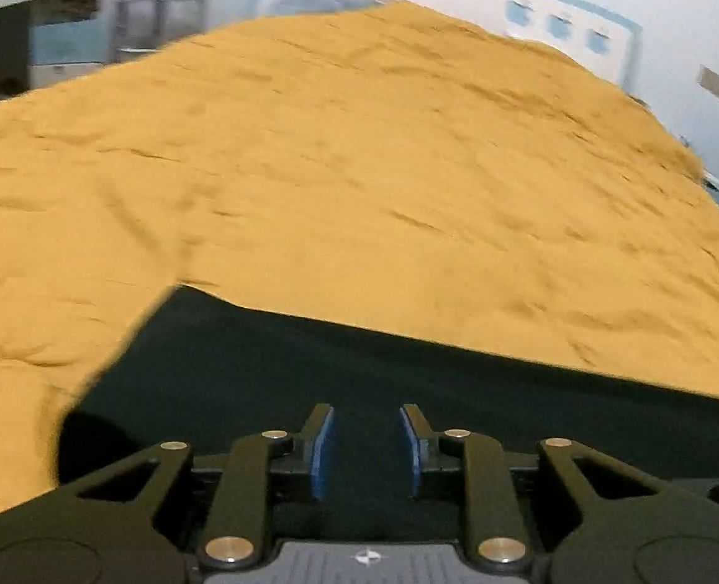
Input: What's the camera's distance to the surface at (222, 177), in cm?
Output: 51.8
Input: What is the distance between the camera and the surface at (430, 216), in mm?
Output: 529
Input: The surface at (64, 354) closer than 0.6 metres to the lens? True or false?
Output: true
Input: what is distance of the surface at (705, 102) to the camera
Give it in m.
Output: 1.558
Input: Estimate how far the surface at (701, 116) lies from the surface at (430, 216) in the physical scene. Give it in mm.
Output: 1998
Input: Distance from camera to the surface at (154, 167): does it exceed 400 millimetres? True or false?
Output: true
